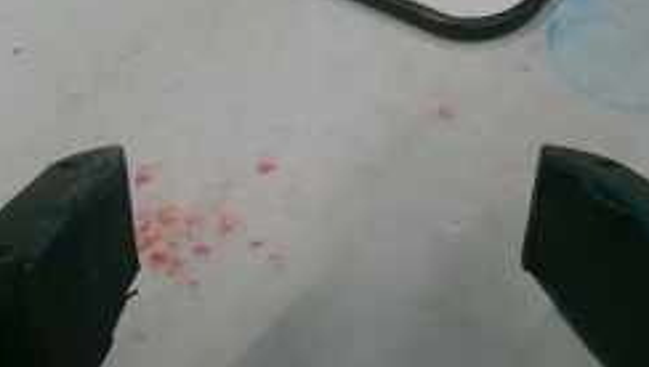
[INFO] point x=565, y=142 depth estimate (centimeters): 13.4
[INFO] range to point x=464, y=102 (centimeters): 14.4
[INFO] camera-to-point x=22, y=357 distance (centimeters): 7.2
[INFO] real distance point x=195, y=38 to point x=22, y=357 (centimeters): 12.0
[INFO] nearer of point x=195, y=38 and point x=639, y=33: point x=639, y=33
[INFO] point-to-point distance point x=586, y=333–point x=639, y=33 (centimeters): 9.0
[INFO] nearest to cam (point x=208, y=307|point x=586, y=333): point x=586, y=333
